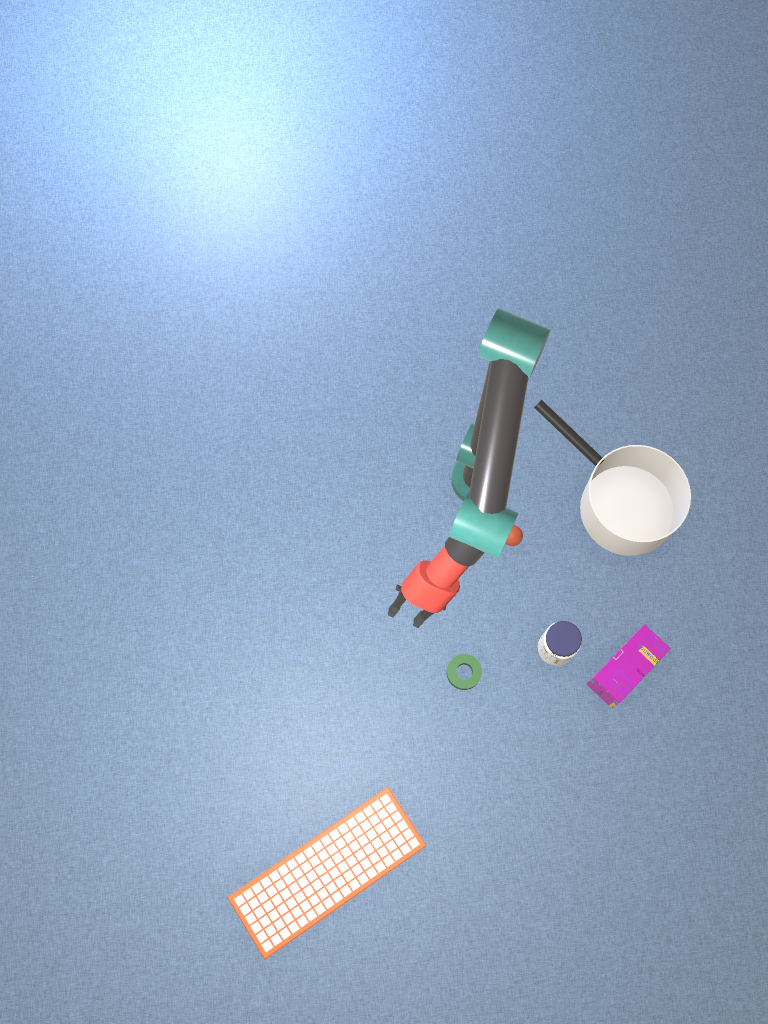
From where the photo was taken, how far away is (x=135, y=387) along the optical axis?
2.452m

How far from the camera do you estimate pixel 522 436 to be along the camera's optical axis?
7.971 ft

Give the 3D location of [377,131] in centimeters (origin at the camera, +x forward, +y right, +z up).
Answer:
(263.9, -1.5, 86.2)

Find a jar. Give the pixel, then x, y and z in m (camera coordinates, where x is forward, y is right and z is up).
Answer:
(559, 643), at (2.193, 0.331, -0.248)

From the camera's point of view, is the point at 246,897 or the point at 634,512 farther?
the point at 634,512

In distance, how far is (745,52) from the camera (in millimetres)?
2711

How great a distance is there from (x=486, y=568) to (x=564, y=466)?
275 millimetres

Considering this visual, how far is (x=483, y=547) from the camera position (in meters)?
1.806

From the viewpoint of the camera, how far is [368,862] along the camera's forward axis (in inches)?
85.21

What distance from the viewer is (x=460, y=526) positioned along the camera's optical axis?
5.894 ft

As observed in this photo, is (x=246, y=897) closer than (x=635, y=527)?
Yes

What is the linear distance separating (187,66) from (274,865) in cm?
178.0

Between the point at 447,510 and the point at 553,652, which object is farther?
the point at 447,510

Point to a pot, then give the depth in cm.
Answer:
(628,494), 239.1 cm

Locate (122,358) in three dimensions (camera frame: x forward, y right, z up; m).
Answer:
(2.471, -0.555, 0.326)

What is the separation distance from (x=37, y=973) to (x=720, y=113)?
230.6cm

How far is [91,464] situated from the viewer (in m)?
2.402

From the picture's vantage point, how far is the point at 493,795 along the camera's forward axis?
2.218 meters

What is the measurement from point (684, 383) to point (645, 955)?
3.761 feet
